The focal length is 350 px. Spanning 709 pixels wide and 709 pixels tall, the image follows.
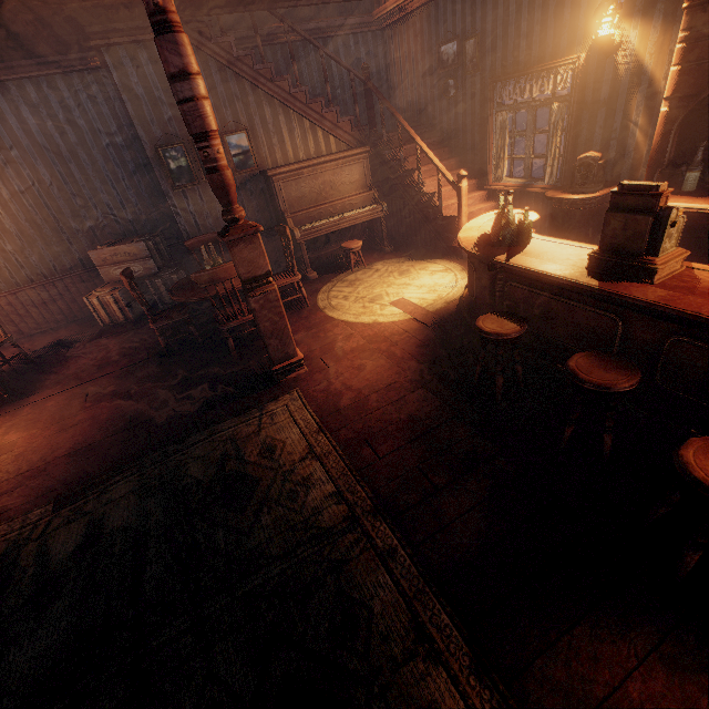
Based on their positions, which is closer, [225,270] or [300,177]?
[225,270]

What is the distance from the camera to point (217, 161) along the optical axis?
294 cm

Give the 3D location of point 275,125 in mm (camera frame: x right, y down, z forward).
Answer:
(-1394, -4026, 6238)

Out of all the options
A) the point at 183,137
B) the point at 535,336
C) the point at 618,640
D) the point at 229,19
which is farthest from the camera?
the point at 229,19

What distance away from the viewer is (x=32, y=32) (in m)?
4.53

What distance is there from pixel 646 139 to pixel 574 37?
1.65 m

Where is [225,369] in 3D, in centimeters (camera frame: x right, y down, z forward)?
(-163, 19, 448)

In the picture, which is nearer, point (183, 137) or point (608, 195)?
point (608, 195)

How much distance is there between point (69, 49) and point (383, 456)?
7524 millimetres

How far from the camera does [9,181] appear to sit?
5.93 m

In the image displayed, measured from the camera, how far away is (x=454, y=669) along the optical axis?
170 centimetres

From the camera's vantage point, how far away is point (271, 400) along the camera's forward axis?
374 centimetres

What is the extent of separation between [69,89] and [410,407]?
752cm

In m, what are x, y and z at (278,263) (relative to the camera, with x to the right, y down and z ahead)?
(-1.55, -1.87, 7.24)

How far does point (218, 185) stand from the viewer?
9.91 feet

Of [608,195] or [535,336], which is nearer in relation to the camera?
[535,336]

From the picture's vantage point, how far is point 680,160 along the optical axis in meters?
4.09

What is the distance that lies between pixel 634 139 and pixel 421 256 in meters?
3.22

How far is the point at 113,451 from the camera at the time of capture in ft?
11.7

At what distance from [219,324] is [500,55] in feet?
19.4

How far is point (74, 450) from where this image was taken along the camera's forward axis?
145 inches

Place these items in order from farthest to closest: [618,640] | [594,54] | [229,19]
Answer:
[229,19] → [594,54] → [618,640]

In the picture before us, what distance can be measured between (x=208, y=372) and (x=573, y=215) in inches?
203
